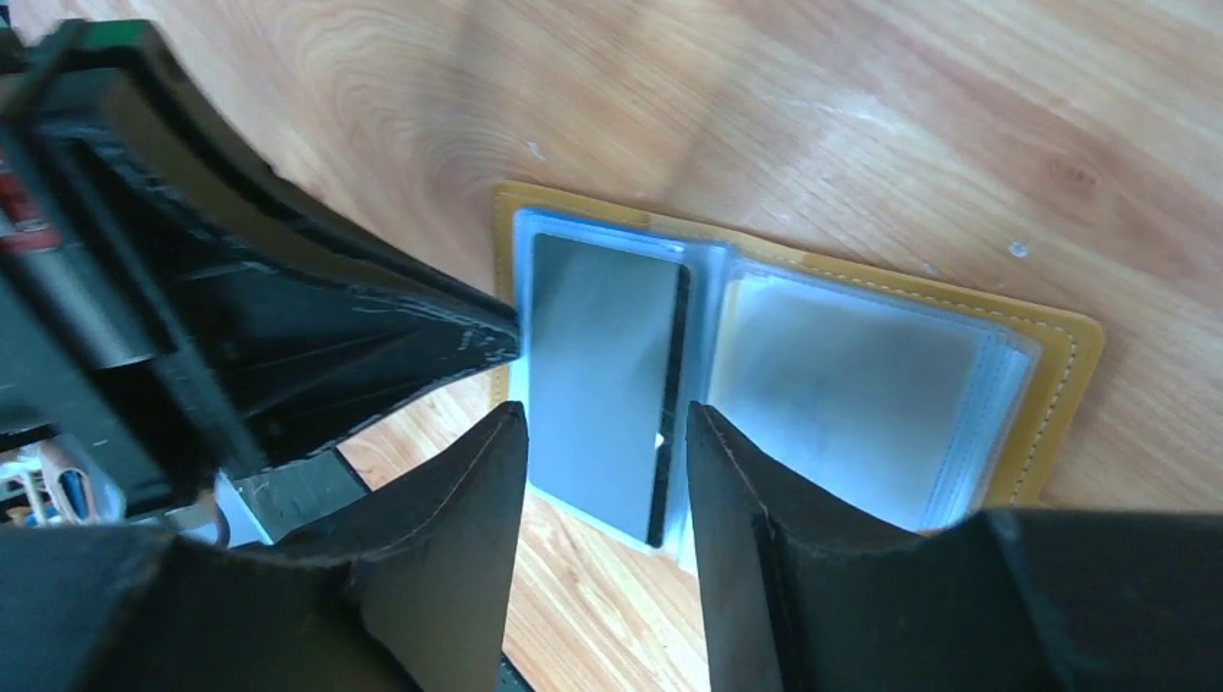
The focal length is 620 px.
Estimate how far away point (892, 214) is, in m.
0.132
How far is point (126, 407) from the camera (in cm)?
13.3
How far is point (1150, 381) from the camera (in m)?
0.114
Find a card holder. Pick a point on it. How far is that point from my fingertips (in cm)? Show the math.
Where the fingertips would meet: at (580, 417), depth ≈ 14.9 cm
Card holder: at (893, 378), depth ≈ 14.1 cm
Ahead = object depth − fingertip depth = 14.1 − 14.9 = -0.8 cm
Right of the fingertips ≈ 7.2 cm
Down from the fingertips ≈ -1.0 cm
Straight-line distance = √(ahead² + right² + down²) = √((-0.8)² + 7.2² + (-1.0)²) = 7.3 cm
